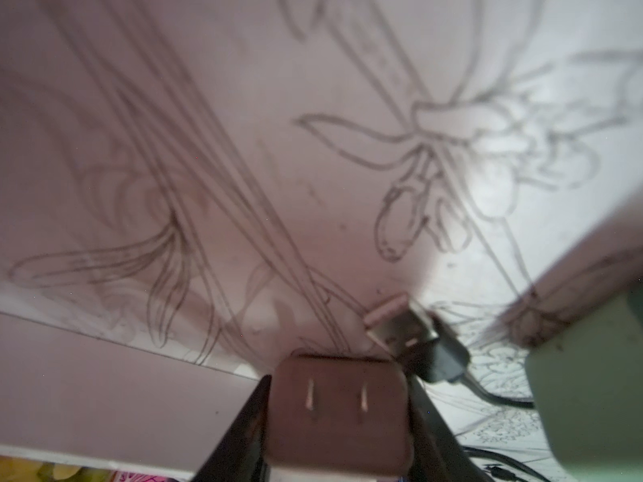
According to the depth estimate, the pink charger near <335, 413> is 7.6 cm from the camera.
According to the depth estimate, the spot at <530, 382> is 6.5 cm from the camera.
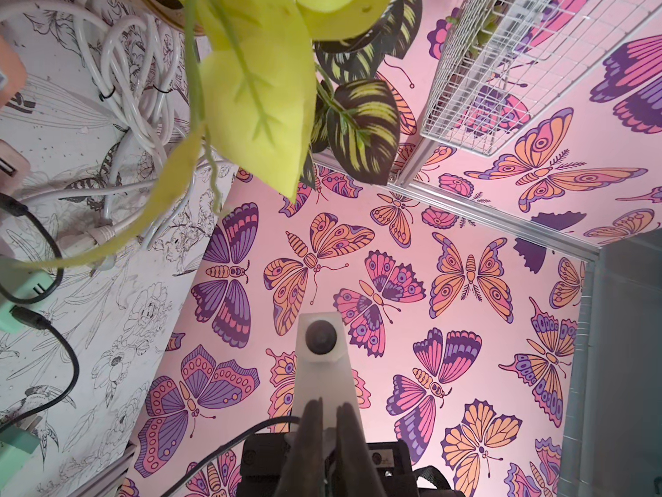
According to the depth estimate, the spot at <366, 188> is 78.8 cm from the camera.
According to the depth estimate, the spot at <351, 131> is 19.6 cm from the camera.
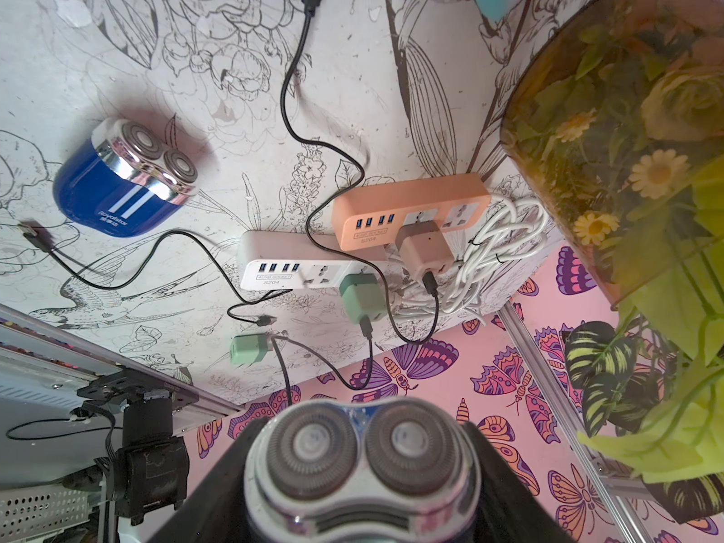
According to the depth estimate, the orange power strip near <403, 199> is 28.1 cm from the camera.
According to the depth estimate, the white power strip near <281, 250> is 28.2 cm from the camera.
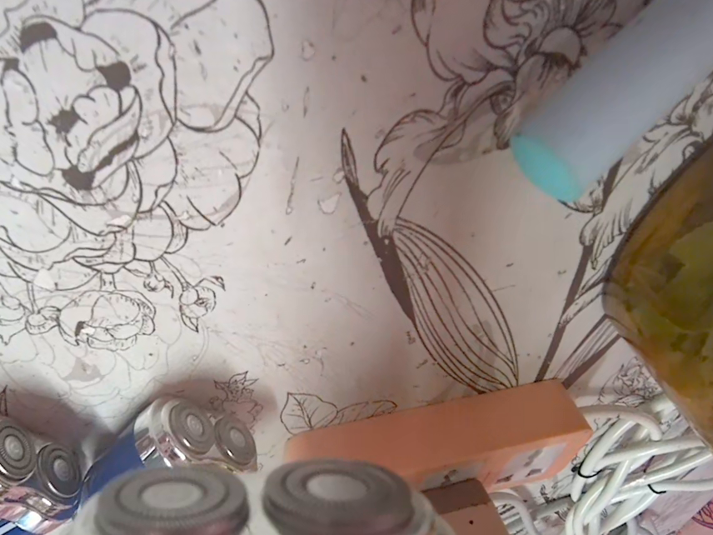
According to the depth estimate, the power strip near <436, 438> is 28.3 cm from the camera.
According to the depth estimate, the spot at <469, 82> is 17.9 cm from the camera.
